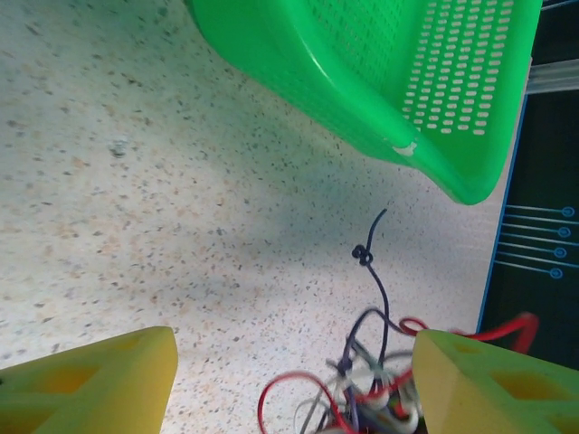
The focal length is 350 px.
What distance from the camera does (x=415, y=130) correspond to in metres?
0.160

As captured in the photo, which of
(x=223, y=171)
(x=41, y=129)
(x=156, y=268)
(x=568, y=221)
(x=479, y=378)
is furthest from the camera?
(x=568, y=221)

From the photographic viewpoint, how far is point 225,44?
0.170 meters

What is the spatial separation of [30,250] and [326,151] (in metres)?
0.195

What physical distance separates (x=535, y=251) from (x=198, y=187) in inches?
25.99

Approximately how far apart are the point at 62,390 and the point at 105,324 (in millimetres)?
110

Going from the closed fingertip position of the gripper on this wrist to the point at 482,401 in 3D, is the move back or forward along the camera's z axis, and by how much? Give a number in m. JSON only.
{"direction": "back", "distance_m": 0.033}

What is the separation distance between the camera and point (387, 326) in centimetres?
37.6

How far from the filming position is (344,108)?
13.4cm

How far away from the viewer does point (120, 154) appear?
16.5cm

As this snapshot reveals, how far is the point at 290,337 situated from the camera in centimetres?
26.8

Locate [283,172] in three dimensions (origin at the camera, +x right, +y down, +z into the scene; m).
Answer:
(-0.004, -0.030, 0.241)

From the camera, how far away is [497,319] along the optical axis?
0.643 m

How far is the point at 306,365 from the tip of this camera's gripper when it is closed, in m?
0.211

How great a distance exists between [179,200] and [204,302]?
2.49 inches

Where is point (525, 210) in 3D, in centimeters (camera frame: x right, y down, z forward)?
(44.2, -1.2, 65.4)

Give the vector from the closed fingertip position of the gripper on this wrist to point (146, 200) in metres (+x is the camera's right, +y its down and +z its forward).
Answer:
(-0.073, -0.042, 0.084)

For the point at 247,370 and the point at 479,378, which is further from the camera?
the point at 247,370

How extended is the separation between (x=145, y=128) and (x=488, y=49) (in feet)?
0.888

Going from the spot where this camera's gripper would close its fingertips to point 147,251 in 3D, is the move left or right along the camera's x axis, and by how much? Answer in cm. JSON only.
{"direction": "left", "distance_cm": 7.4}

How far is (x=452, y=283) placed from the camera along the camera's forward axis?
0.501 metres

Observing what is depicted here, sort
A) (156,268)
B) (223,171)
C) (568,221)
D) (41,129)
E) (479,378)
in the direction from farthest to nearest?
(568,221), (223,171), (156,268), (41,129), (479,378)

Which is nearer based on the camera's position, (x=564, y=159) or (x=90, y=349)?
(x=90, y=349)

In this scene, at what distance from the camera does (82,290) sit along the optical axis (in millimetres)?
161

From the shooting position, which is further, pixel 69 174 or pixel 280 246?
pixel 280 246

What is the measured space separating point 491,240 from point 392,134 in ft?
1.838

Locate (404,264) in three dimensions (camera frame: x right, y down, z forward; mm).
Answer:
(127, 53, 386)
